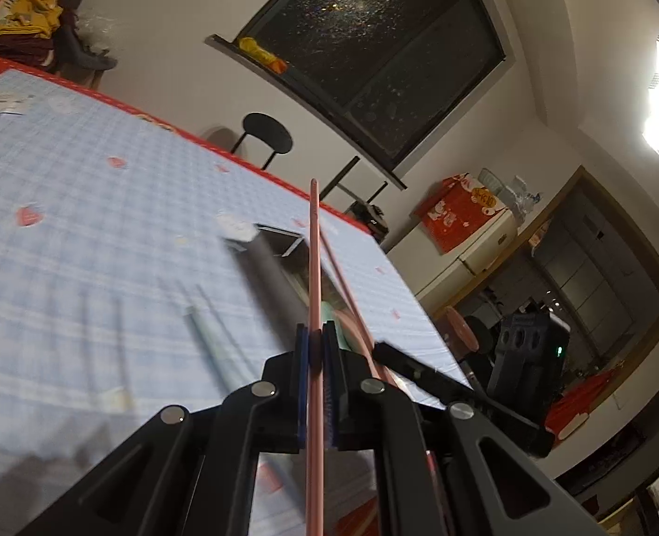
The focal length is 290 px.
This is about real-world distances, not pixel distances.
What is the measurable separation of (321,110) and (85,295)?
1419 millimetres

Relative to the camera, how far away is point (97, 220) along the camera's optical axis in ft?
0.682

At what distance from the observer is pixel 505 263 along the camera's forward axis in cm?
217.3

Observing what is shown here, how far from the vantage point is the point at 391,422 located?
66 millimetres

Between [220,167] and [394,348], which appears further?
[220,167]

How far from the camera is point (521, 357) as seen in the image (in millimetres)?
197

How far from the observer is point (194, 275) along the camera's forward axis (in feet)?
0.883

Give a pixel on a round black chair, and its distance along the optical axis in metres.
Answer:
[266, 135], 1.109 metres

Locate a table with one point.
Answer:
(56, 224)

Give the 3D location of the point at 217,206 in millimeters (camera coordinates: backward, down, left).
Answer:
(-390, -90, 162)

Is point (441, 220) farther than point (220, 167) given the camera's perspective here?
Yes

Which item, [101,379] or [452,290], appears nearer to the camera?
[101,379]

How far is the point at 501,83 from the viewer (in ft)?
5.129

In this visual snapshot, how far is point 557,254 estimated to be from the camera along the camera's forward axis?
302.8 cm

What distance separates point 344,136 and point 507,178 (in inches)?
56.45

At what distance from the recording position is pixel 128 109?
0.373 m

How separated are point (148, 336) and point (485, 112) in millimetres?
2379

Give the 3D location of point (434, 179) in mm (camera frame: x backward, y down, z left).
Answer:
(-2071, -681, -823)

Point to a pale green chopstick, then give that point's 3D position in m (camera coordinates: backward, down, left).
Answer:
(206, 341), at (-0.227, 0.064, 0.106)

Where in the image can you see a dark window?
(379,41)

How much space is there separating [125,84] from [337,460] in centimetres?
135.6
